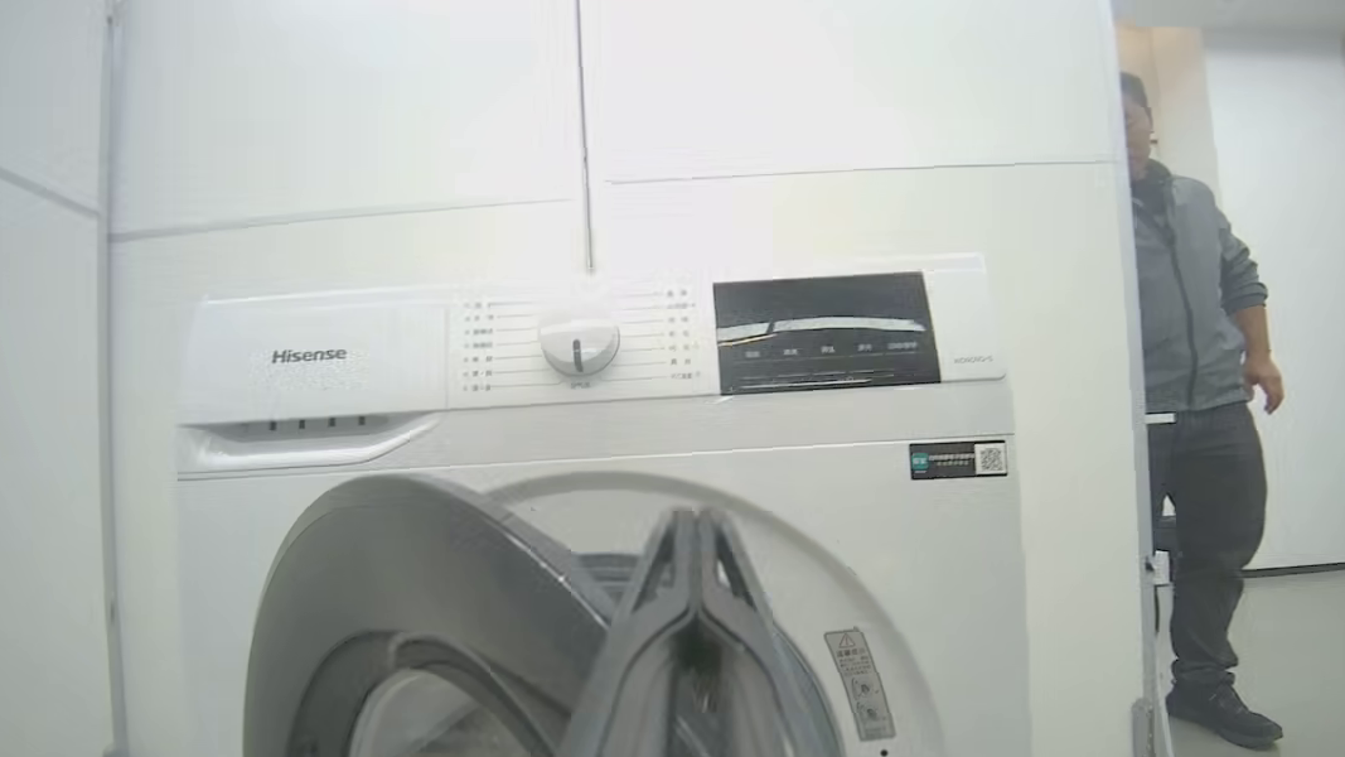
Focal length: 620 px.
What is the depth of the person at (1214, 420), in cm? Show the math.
Actual size ≈ 123.7 cm
Endpoints: (1198, 181), (1237, 745)
Size in the image = √((1237 - 1198)² + (745 - 181)²) = 565 px
Depth = focal length · actual size / size in the image = 620 · 123.7 / 565 = 135.7 cm
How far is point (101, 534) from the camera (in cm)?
102.3
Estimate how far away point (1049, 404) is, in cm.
105.1
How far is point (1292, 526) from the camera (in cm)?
264.9
